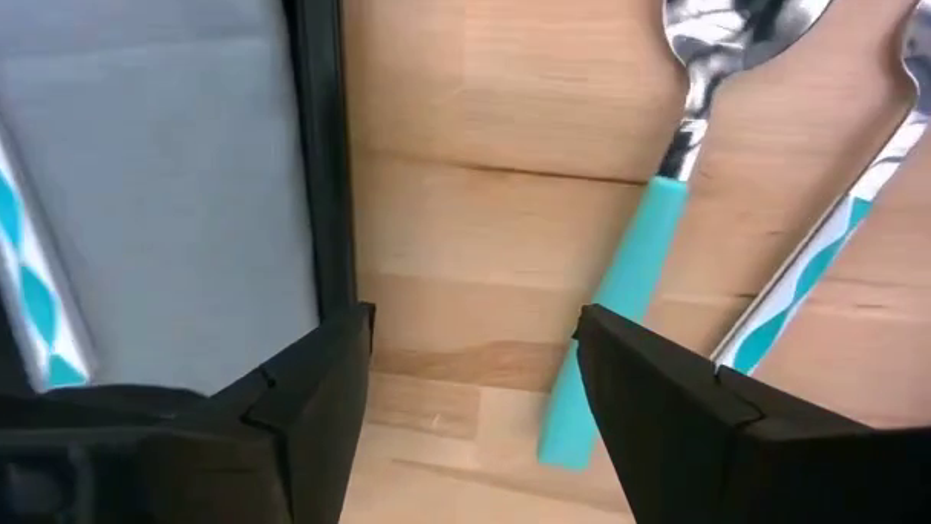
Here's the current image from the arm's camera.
**Question:** to point at the teal-handled spoon seen at 671,203 how must the gripper move in left right and up down
Roughly is fine. Reply in plain English.
**Answer:** About 6 cm to the right and 2 cm up.

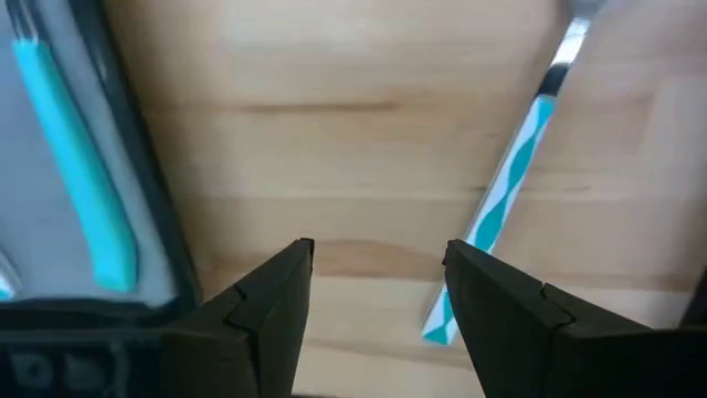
**Question:** to point at the teal-and-white-handled utensil seen at 498,210 how must the gripper move in left right and up down
Roughly is fine. Reply in plain English.
**Answer:** About 5 cm to the right and 0 cm up.

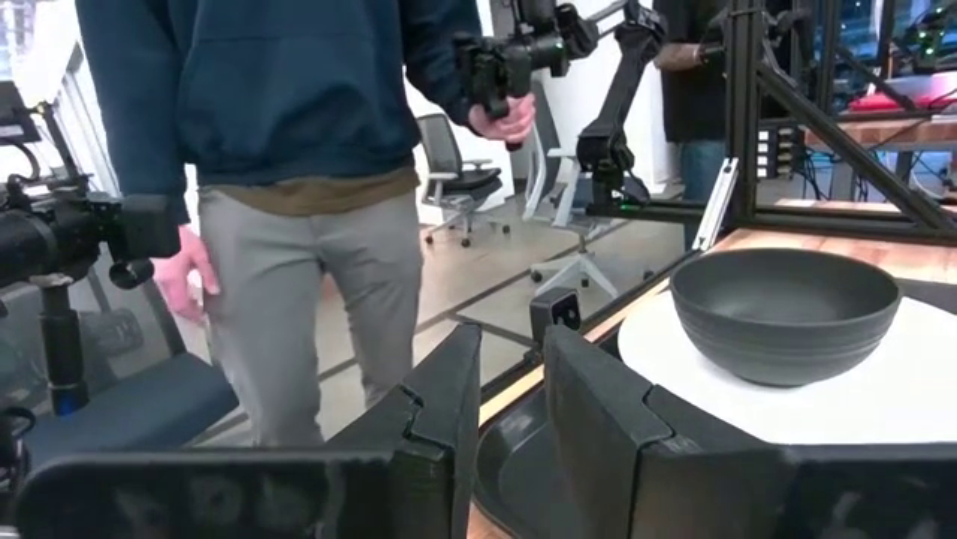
**Question:** to point at the plate seen at 897,412 how must the gripper move in left right and up down
Roughly is fine. Reply in plain English.
**Answer:** About 28 cm to the right and 15 cm down.

